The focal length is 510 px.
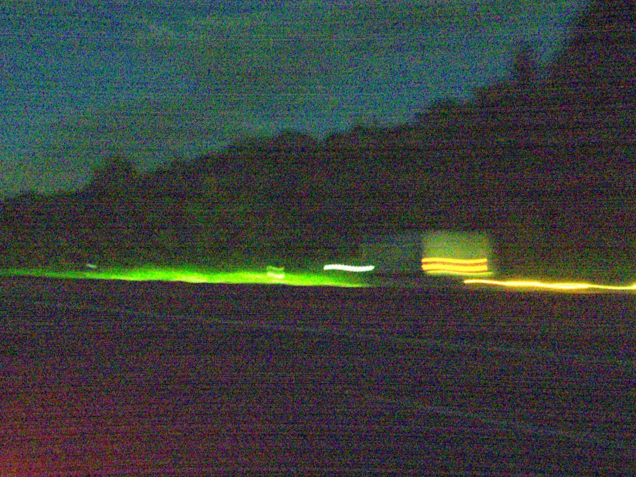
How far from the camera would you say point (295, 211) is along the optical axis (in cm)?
4418

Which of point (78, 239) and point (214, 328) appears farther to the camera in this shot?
point (78, 239)

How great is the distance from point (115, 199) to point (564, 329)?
165 feet

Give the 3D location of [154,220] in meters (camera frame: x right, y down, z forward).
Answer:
(-15.51, -1.65, 47.39)

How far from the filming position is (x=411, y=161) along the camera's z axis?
124ft

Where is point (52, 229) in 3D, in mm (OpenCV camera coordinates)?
(-33651, -1190, 62304)

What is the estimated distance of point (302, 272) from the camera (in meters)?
39.0

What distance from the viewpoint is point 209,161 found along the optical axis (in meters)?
47.2

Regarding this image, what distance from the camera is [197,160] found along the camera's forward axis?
178ft

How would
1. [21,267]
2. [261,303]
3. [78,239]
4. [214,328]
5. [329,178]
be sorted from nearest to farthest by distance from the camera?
[214,328] < [261,303] < [329,178] < [78,239] < [21,267]

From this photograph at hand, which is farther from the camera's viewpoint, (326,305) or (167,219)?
(167,219)

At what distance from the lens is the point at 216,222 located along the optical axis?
4874 cm

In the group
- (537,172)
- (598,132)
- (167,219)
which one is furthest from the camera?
(167,219)

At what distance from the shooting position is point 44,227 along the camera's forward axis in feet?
202

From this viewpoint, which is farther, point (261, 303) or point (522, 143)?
point (522, 143)

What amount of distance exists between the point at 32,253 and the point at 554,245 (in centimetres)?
6301

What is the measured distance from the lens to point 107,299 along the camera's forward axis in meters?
17.1

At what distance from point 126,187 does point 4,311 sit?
4255cm

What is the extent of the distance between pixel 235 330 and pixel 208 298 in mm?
3722

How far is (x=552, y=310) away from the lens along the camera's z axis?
9.07m

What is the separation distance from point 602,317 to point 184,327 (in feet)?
26.6

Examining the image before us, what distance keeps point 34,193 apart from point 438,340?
68.2 m

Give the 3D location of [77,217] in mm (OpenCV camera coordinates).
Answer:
(-27827, -2332, 57237)
